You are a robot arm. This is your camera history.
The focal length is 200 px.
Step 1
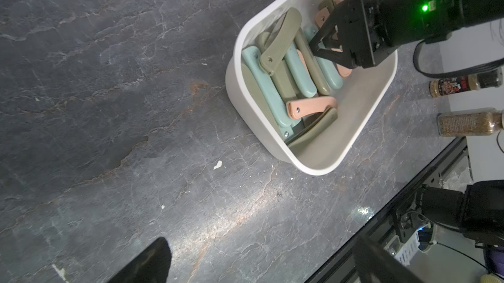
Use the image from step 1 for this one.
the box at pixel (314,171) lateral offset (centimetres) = right: 5.4
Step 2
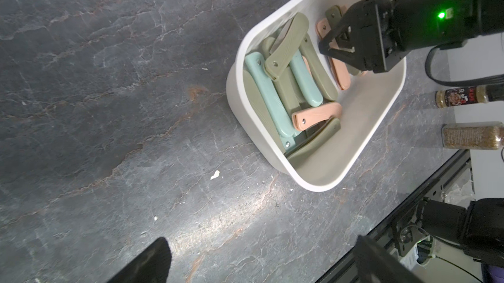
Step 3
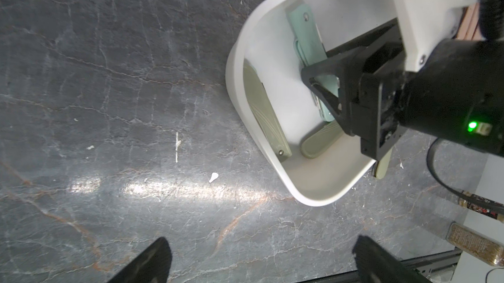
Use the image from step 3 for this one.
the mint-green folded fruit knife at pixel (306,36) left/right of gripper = right
